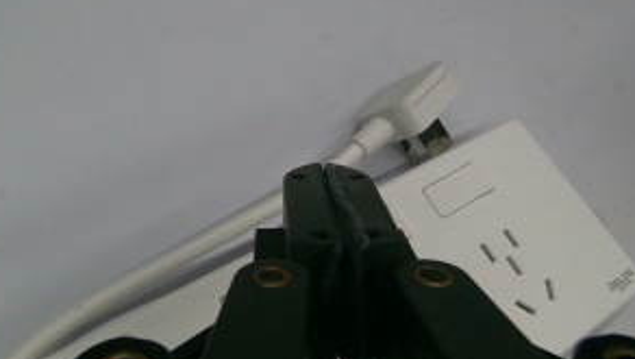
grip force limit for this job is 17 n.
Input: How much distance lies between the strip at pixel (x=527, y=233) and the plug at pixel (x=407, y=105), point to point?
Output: about 68mm
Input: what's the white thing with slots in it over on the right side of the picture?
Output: it's a white power strip.
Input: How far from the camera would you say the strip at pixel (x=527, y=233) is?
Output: about 186mm
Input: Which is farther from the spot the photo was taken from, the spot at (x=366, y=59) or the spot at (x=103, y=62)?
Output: the spot at (x=366, y=59)
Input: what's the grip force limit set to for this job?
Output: the grip force limit is 17 n.
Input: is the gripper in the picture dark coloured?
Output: yes, the gripper is black.
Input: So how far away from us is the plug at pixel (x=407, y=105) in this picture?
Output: about 191mm
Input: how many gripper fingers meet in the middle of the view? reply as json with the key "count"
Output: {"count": 2}
